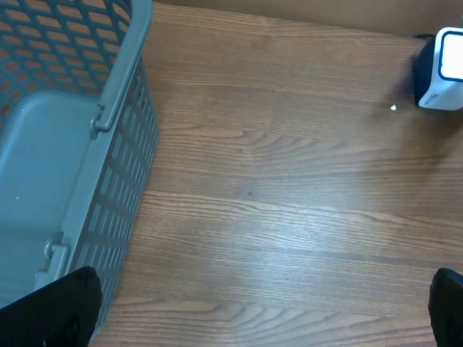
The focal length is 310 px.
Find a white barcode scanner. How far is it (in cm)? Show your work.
Location: (447, 66)
Endpoints: (444, 109), (450, 27)
Size in pixels = sqrt((450 - 444)^2 + (109 - 27)^2) = 82 px
Actual size ≈ 14.1 cm
Distance from the camera = focal length * actual size / size in pixels = 310 * 14.1 / 82 = 53.3 cm
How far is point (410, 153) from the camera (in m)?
0.570
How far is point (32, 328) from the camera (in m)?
0.067
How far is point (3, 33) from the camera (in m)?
0.396
